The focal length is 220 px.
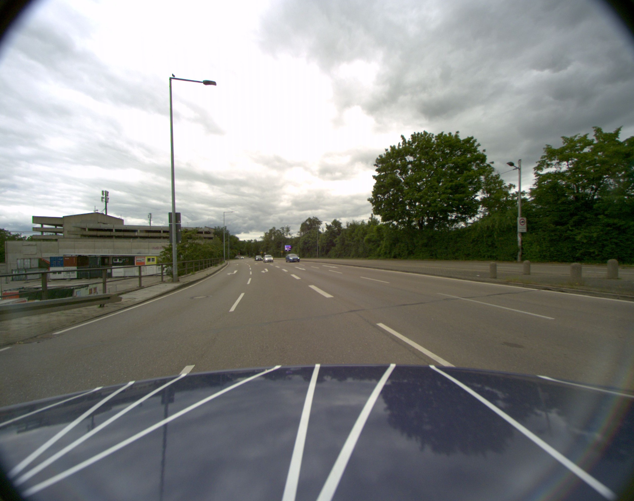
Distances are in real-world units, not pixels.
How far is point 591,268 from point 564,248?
2.56m

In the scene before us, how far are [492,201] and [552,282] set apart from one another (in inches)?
631

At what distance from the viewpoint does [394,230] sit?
109ft

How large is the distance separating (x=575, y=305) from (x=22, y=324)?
43.7 ft

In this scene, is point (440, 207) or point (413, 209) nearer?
point (440, 207)

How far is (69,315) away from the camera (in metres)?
6.10

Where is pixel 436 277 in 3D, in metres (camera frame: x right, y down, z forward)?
(6.43, 1.31, 12.08)

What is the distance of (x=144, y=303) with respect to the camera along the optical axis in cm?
810

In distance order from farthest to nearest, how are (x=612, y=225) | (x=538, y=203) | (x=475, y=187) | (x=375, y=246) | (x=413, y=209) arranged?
(x=375, y=246) > (x=413, y=209) > (x=475, y=187) > (x=538, y=203) > (x=612, y=225)

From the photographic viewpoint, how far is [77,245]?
79.0 m

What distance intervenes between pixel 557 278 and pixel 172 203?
1898 cm

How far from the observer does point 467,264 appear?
20484 millimetres

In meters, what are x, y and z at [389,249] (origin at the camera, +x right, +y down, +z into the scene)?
(10.90, -0.49, 34.24)

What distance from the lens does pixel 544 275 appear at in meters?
11.9

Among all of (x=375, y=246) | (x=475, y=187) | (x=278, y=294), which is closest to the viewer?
(x=278, y=294)

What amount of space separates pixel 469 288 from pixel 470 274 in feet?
13.1

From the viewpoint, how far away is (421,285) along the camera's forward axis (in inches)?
401

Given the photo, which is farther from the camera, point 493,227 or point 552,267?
point 493,227

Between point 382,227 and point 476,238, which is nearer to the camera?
point 476,238

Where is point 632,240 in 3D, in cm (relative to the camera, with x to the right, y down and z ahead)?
(1890, -77, 1338)

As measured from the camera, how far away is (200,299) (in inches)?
347

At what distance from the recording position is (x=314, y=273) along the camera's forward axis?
1777 centimetres

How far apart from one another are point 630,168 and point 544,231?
5.57 m
